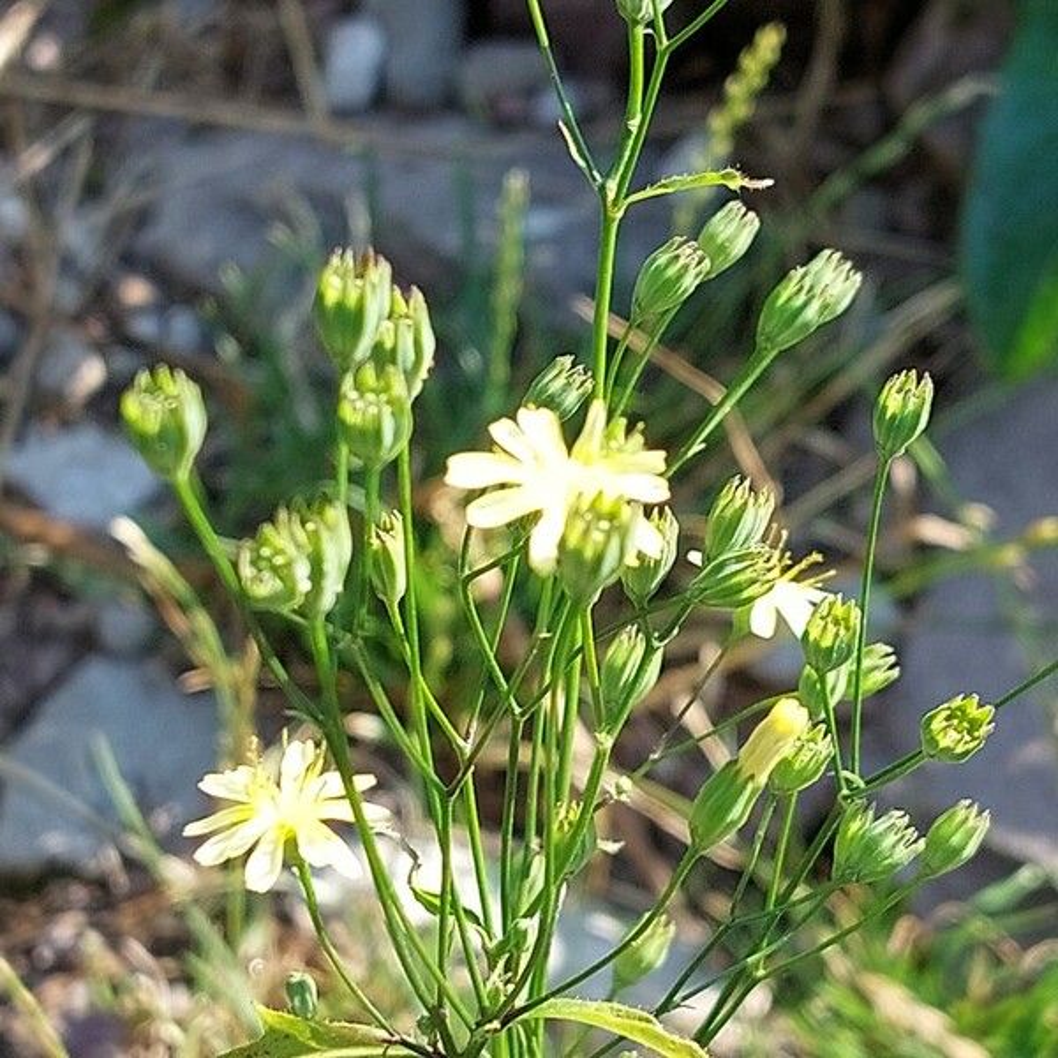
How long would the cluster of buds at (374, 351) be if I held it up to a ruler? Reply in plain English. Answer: I make the cluster of buds at (374, 351) about 0.015 metres.
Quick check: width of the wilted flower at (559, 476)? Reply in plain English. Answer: About 0.015 metres across.
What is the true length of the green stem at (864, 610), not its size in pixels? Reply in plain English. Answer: 0.023 metres, roughly.
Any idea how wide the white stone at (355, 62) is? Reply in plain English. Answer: Somewhere near 0.012 metres.
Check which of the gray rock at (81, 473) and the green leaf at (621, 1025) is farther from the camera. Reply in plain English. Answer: The gray rock is further away.
